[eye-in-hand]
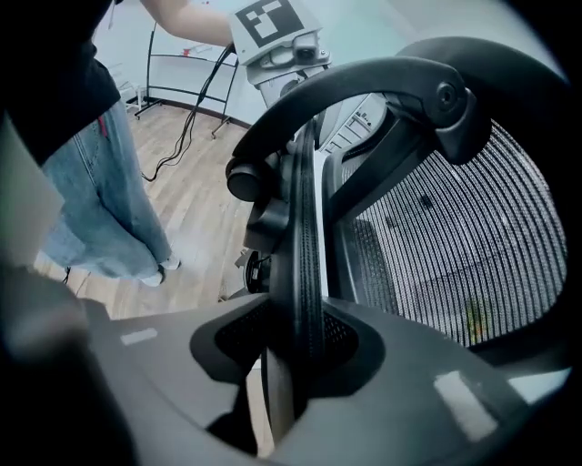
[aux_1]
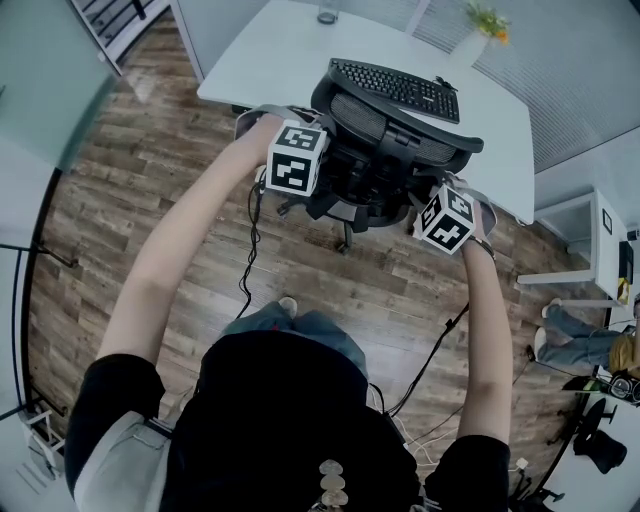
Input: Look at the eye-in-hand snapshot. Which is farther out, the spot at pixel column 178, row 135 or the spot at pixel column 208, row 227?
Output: That would be the spot at pixel column 178, row 135.
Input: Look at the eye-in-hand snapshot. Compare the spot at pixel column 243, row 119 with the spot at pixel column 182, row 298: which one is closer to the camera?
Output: Closer: the spot at pixel column 182, row 298
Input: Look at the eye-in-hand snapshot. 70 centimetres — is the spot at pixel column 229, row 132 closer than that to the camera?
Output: no
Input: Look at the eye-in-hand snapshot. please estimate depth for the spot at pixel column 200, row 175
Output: Its depth is about 109.1 centimetres.
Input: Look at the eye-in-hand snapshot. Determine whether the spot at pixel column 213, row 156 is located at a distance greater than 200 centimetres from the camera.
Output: no
